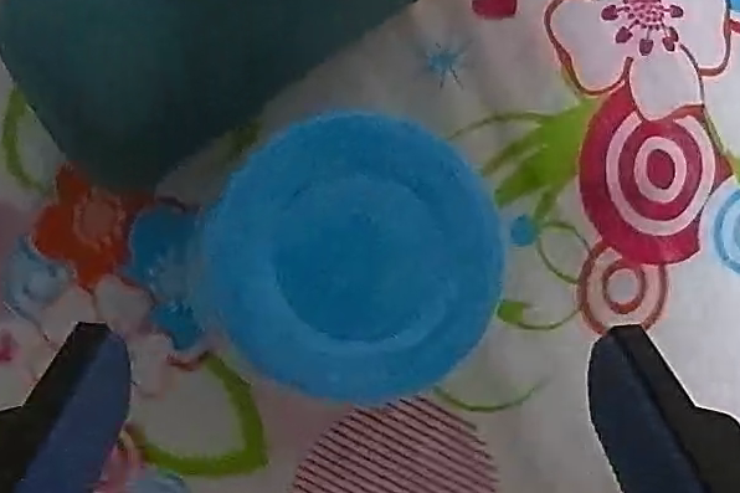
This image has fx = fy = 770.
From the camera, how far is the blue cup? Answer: 13.5 cm
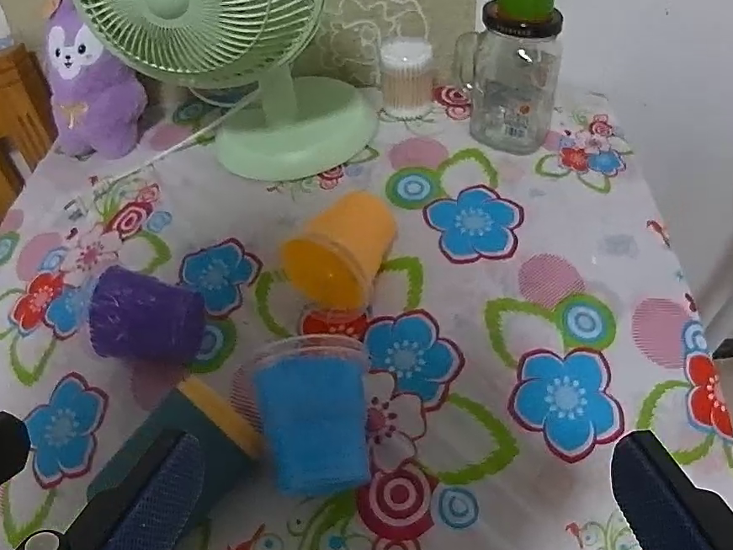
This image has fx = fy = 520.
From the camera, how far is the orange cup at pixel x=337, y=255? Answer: 33.4 cm
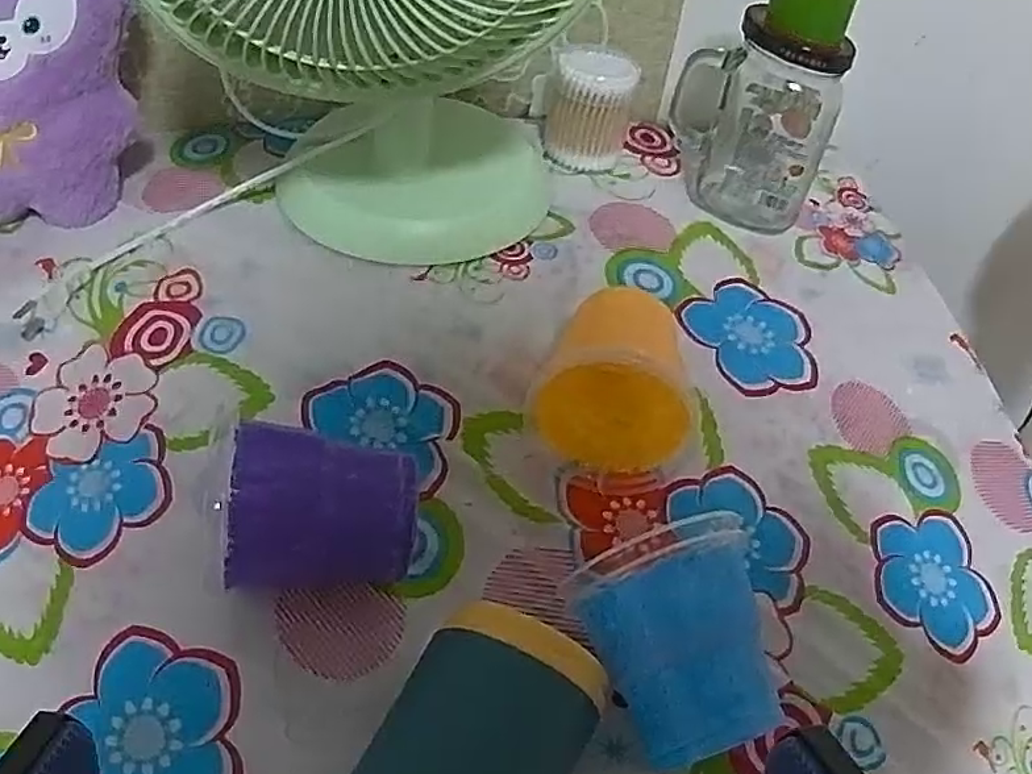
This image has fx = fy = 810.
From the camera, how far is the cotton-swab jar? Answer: 48.2 cm
